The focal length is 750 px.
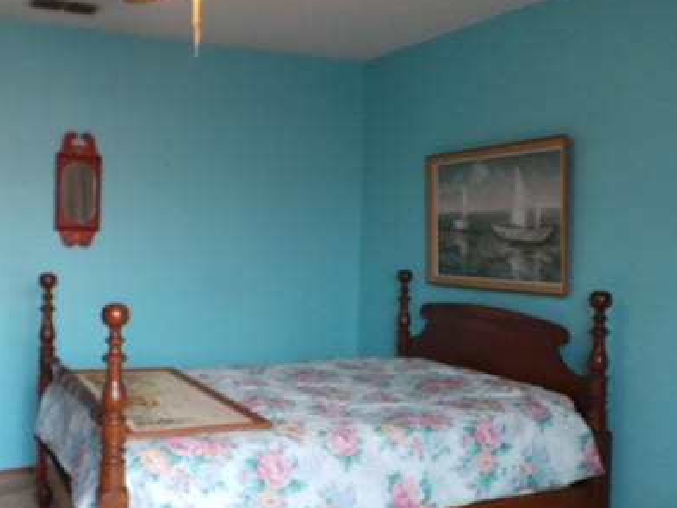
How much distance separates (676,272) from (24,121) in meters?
3.23

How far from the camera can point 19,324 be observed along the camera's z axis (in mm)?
3953

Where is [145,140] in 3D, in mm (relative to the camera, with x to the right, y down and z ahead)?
(-1121, -660, 4260)

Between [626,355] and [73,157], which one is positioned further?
[73,157]

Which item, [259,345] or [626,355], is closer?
[626,355]

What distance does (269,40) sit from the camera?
4.33 m

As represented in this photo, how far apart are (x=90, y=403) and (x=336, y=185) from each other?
8.60ft

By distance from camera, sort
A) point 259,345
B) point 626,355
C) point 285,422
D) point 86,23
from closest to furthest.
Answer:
point 285,422 < point 626,355 < point 86,23 < point 259,345

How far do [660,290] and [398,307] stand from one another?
5.66ft

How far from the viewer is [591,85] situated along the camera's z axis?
133 inches

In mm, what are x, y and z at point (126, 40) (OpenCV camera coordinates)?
(-1207, -1216, 4173)

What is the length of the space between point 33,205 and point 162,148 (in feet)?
2.65

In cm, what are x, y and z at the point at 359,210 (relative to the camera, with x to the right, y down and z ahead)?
(13, -28, 495)

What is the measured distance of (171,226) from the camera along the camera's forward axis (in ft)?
14.3

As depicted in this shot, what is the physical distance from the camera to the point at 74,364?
408 centimetres

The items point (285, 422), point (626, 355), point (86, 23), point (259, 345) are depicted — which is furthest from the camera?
point (259, 345)

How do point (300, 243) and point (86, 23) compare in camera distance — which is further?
point (300, 243)

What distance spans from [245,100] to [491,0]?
1619mm

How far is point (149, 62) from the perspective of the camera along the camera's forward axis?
4.25 meters

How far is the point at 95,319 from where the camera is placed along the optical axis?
4.15 meters

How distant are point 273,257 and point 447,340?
4.14 ft

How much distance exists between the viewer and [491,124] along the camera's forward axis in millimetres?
3905

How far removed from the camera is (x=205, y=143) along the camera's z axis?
4446mm
